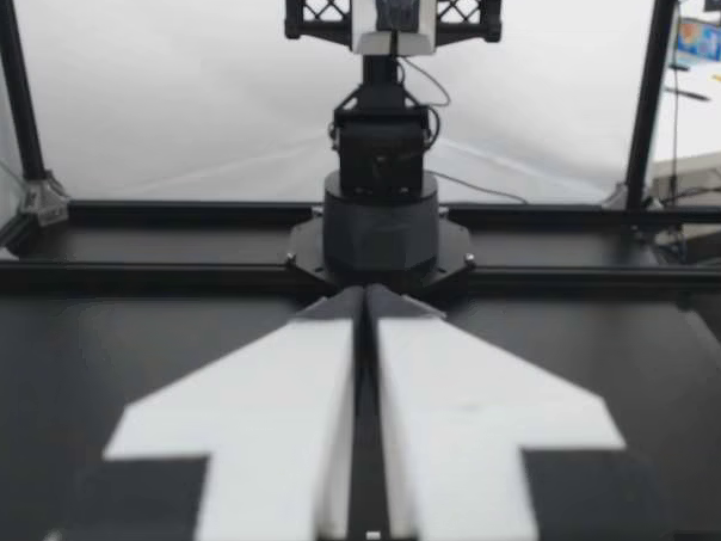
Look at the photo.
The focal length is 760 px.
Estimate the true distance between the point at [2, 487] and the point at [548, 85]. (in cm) approximately 79.5 centimeters
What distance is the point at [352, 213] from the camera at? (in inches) approximately 29.1 inches
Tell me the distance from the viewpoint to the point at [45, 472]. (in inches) approximately 21.7 inches
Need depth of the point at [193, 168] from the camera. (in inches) approximately 42.2 inches
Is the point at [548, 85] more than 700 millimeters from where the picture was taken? yep
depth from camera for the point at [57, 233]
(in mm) approximately 912 millimeters
